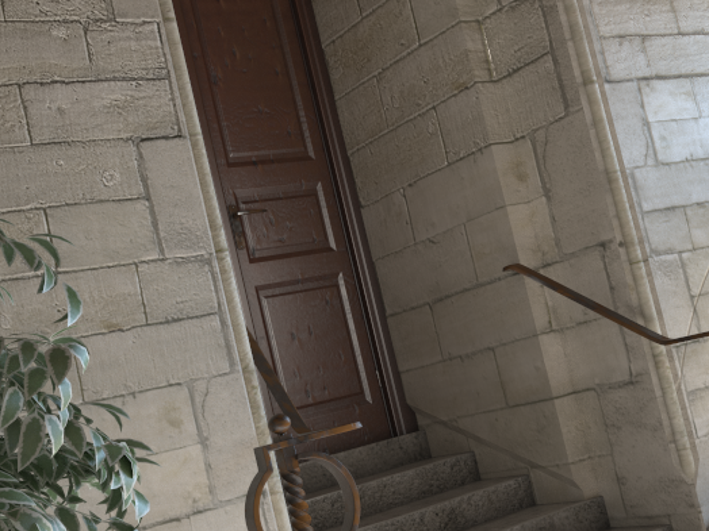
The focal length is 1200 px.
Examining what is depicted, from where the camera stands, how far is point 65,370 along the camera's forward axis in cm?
155

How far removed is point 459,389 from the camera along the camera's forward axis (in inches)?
159

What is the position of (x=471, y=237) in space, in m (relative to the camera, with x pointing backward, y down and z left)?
(-3.88, -0.09, -0.38)

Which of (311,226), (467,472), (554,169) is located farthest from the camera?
(311,226)

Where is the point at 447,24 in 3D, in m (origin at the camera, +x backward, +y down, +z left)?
(-3.84, -0.77, -0.30)

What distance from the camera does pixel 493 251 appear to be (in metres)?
3.80

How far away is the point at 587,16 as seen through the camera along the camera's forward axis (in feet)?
11.6

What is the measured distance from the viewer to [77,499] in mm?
1774

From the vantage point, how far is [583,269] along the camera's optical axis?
359 centimetres

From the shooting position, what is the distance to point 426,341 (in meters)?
4.15

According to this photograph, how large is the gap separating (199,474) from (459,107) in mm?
1724

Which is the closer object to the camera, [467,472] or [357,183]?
[467,472]

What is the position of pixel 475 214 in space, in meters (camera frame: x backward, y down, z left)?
(-3.84, -0.17, -0.39)

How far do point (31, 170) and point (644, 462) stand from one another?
1963 mm

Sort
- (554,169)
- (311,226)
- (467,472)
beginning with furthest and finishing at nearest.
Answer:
(311,226) → (467,472) → (554,169)

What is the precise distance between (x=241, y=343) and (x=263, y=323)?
4.59ft

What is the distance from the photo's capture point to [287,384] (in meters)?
4.09

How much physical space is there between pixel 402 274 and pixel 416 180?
354 millimetres

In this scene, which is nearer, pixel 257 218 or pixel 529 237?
pixel 529 237

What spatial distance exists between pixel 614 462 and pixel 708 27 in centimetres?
143

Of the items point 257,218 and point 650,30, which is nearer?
point 650,30

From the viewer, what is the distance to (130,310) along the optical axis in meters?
2.57

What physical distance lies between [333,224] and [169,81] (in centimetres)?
165
